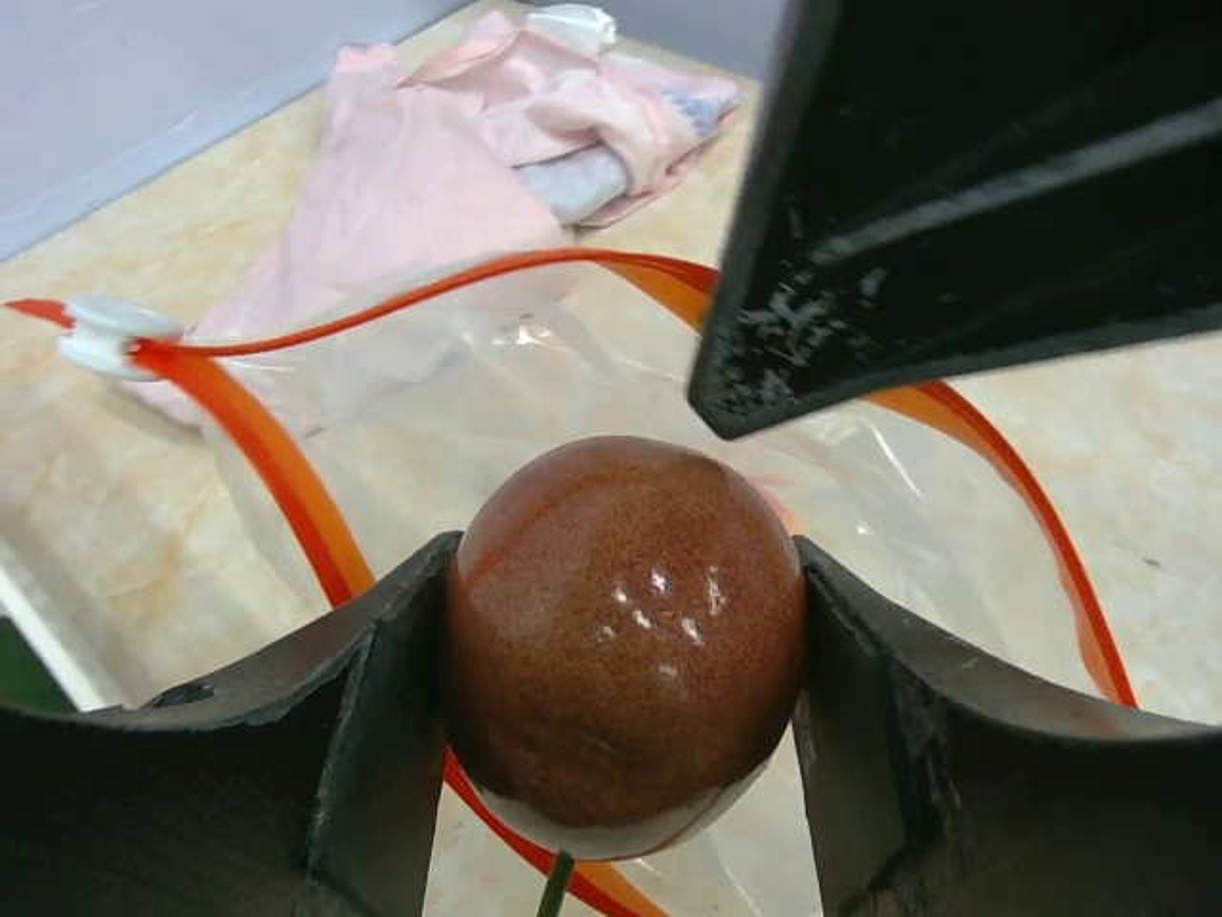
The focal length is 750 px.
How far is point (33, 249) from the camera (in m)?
0.45
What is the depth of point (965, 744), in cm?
6.6
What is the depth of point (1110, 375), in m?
0.41
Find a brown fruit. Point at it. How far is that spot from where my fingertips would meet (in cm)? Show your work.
Where the fingertips would meet: at (625, 556), depth ≈ 14.9 cm
Brown fruit: at (625, 616), depth ≈ 9.8 cm
Forward = object depth - fingertip depth = 9.8 - 14.9 = -5.1 cm
Right of the fingertips ≈ 0.0 cm
Down from the fingertips ≈ 0.1 cm
Total distance = √(forward² + right² + down²) = √((-5.1)² + 0.0² + 0.1²) = 5.1 cm
